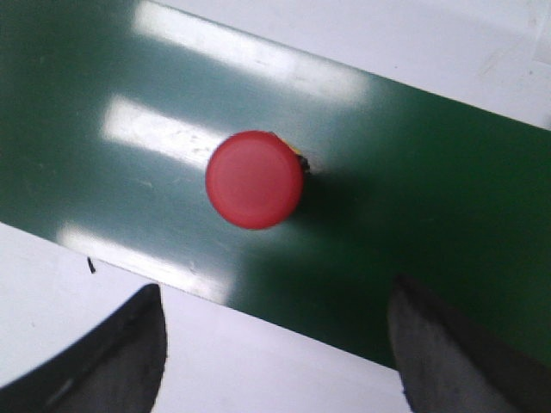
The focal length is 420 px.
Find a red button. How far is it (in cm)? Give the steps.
Position in the image: (253, 169)
Edge pixels: (254, 131), (254, 228)
Size in the image = 228 − 131 = 97 px
Physical size ≈ 3.0 cm
Distance = focal length × physical size ÷ size in the image = 420 × 3.0 ÷ 97 = 13.0 cm
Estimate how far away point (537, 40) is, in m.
0.278
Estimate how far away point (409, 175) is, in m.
0.224
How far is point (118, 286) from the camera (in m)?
0.317
